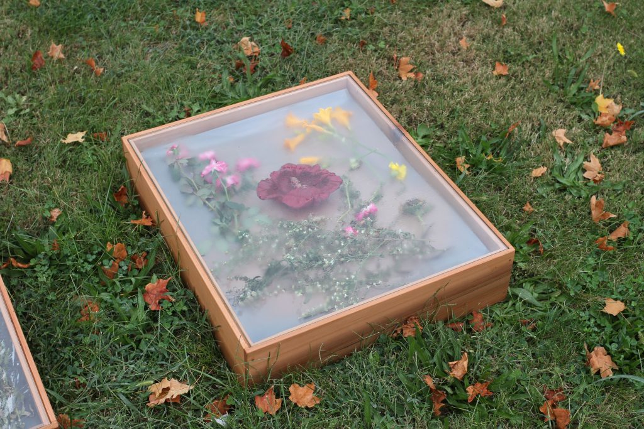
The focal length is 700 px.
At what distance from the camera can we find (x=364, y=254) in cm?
252

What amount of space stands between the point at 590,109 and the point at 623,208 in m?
0.70

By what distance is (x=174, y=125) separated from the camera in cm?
286

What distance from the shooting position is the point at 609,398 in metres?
2.44

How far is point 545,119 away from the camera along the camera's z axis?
3.44 metres

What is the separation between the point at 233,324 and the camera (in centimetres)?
227

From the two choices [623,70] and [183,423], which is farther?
[623,70]

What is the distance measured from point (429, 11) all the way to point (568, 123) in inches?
41.6

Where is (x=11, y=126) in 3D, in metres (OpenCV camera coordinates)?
(-1.44, -0.41, 3.25)

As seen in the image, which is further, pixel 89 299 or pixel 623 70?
pixel 623 70

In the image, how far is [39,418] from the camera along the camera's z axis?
2016mm

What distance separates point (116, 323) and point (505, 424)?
1.40 metres

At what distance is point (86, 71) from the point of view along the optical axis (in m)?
3.53

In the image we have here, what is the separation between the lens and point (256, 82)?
3.57 m

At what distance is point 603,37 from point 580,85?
1.43ft

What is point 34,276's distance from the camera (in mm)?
2697

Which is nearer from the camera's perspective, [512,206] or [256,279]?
[256,279]

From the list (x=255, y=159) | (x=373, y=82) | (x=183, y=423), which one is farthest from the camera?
(x=373, y=82)

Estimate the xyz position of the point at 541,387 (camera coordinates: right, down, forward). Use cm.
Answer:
(76, 60, 244)

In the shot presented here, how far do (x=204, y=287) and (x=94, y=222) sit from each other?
713 mm

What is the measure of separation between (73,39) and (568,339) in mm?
2818

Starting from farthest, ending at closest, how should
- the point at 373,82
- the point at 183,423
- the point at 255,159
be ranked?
the point at 373,82, the point at 255,159, the point at 183,423

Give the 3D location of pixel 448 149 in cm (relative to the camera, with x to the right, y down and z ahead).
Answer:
(59, -30, 328)
